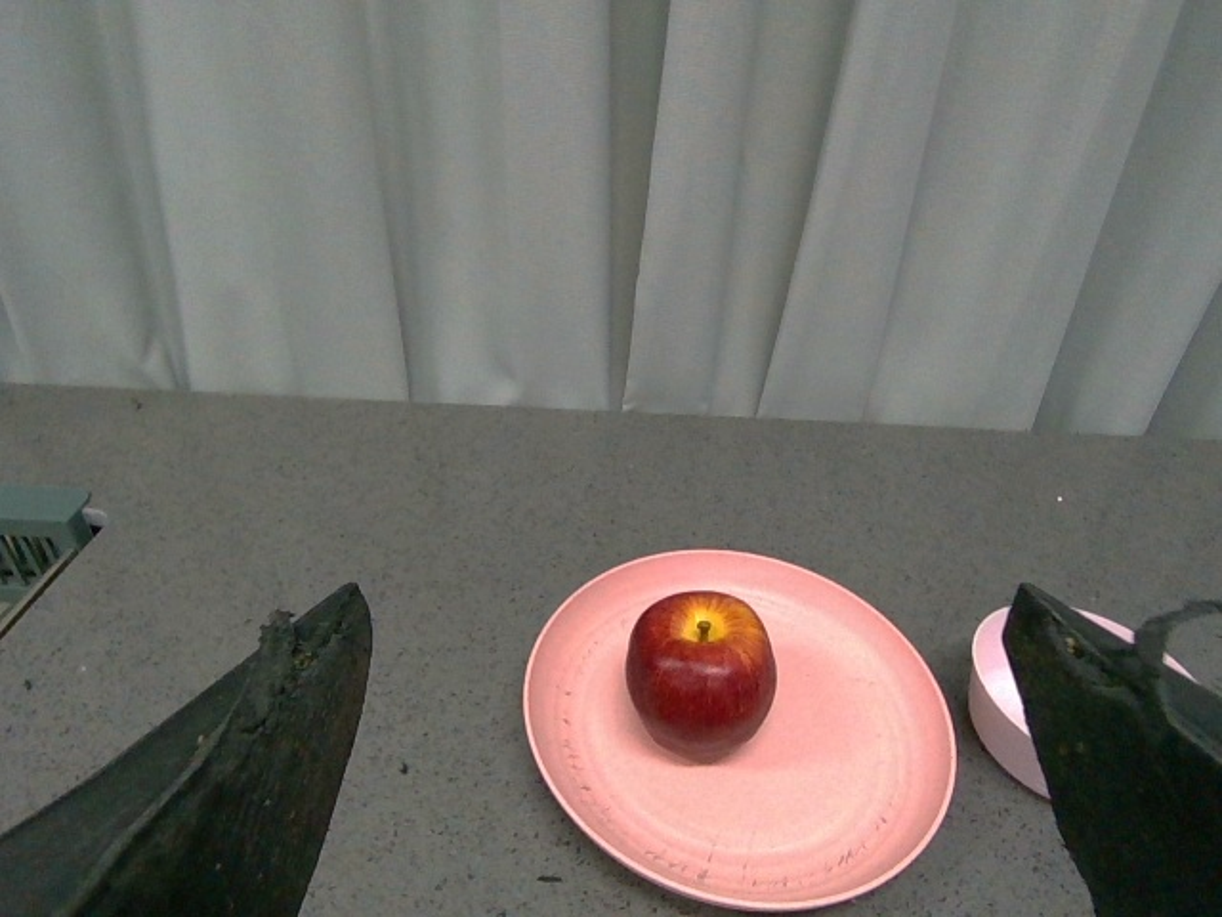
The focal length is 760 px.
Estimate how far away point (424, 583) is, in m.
0.513
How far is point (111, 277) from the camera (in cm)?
66.4
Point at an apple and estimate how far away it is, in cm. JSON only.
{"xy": [701, 667], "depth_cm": 36.8}
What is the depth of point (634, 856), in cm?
34.7
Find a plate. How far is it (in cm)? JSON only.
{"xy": [799, 822], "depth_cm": 37.6}
